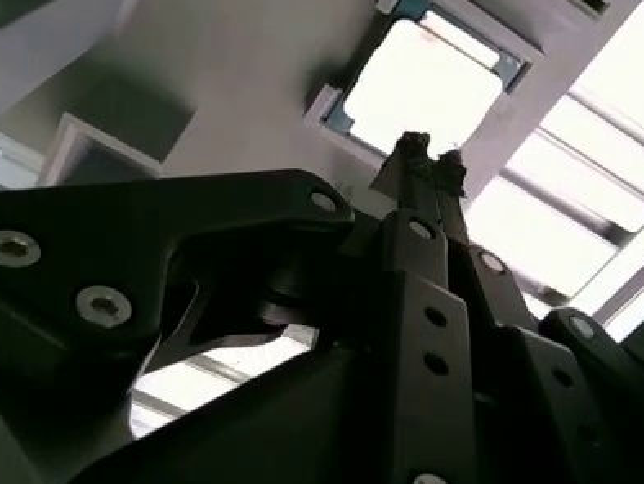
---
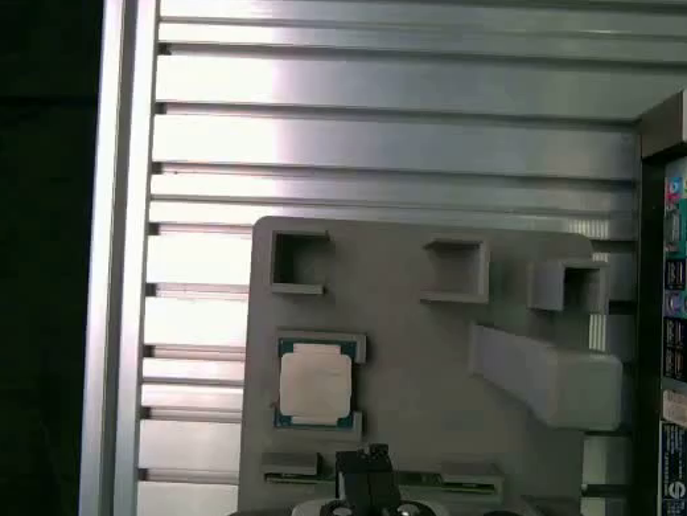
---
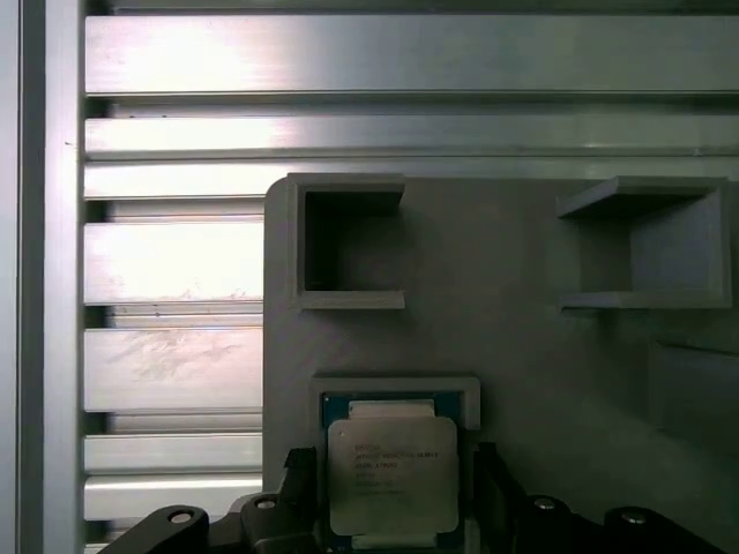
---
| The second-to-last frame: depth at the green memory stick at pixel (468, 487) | 12 in |
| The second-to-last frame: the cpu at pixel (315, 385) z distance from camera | 12 in |
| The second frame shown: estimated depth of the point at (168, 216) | 13 in |
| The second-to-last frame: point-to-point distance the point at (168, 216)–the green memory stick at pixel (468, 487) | 10 in |
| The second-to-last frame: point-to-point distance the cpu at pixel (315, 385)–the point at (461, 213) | 6 in |
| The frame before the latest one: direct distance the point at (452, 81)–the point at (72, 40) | 45 in |
